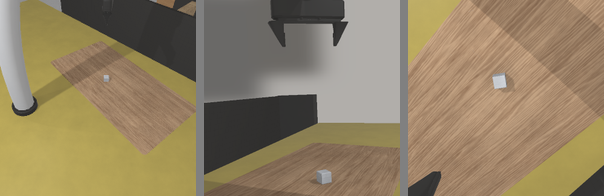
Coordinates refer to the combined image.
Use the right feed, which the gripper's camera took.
Relative to the end effector, the block falls on the left.
In the gripper's forward direction, the gap from the tips to the block measures 9in.
